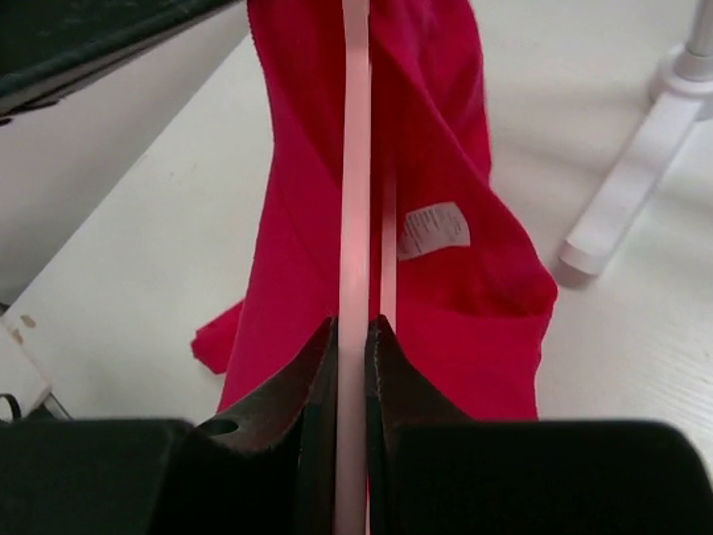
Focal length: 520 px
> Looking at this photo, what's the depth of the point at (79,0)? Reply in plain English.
The camera is separated from the point at (79,0) by 11.5 centimeters.
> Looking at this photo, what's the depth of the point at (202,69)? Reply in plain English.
The camera is separated from the point at (202,69) by 70.4 centimeters.
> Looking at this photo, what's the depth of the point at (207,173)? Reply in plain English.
The camera is separated from the point at (207,173) by 57.9 centimeters.
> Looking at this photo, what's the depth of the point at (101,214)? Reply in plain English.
The camera is separated from the point at (101,214) by 61.9 centimeters.
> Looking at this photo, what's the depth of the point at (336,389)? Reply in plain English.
The camera is separated from the point at (336,389) by 9.9 centimeters.
